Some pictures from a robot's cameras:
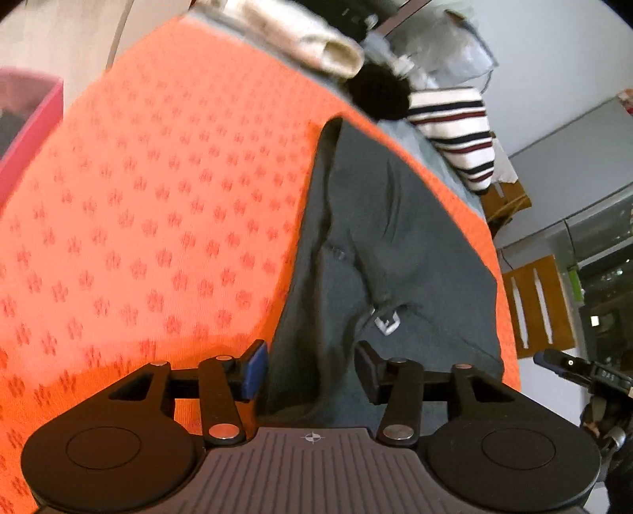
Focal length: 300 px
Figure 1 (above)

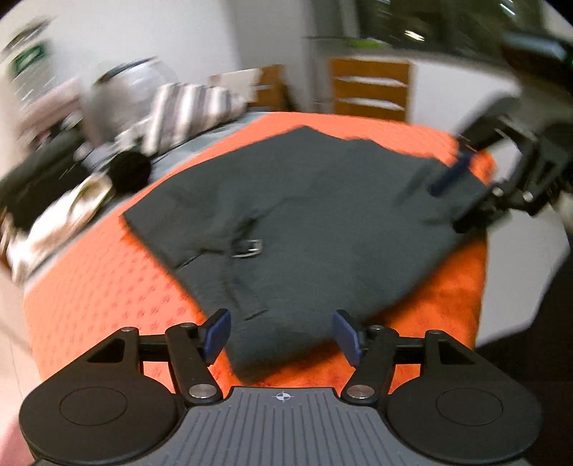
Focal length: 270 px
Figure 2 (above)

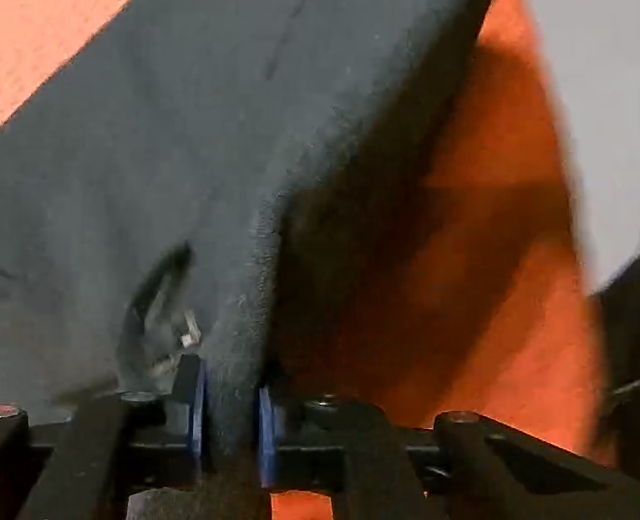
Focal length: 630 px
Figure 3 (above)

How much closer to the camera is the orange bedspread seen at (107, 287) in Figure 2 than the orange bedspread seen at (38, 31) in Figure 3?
232 millimetres
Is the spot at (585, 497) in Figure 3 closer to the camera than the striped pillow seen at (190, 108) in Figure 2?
yes
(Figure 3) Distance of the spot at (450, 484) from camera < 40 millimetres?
no
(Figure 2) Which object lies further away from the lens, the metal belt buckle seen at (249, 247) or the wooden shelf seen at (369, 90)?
the wooden shelf
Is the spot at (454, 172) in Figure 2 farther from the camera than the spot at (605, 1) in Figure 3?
no
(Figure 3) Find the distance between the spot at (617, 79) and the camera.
1387 millimetres
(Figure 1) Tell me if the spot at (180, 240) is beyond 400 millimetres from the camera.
no
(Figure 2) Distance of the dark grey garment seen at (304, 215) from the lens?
308 millimetres
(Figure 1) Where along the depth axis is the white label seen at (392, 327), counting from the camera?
243 millimetres
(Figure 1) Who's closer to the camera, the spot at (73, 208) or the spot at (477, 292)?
the spot at (73, 208)
